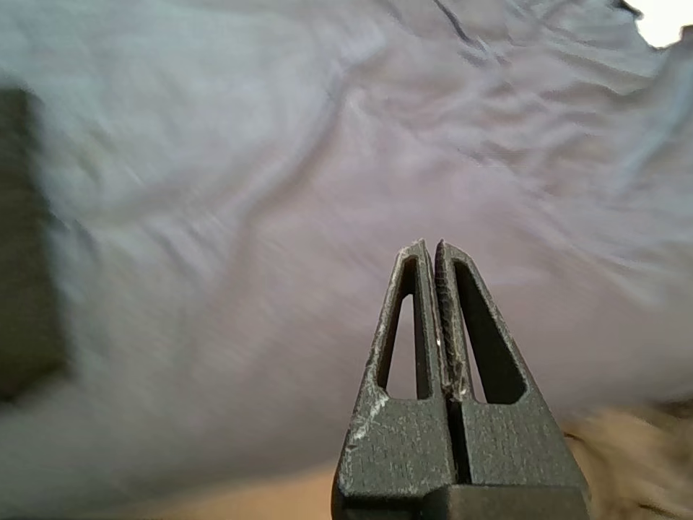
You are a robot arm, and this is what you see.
[request] Which is more close to camera, the large bed located at (430, 144) or the point at (152, 206)?
[reply] the point at (152, 206)
[request] How far do you reckon the point at (177, 303) is from the large bed located at (430, 144) in centimetres?
[reply] 33.1 centimeters
[request] Distance of the point at (107, 457) from the lens in centimetres?
[reply] 34.5 centimeters
[request] Tell me the distance between the camera and the point at (224, 456). I need it in centimetres.
[reply] 36.5 centimeters
[request] Which lies at a shorter distance from the camera: the point at (367, 141) or the point at (613, 351)?
[reply] the point at (613, 351)
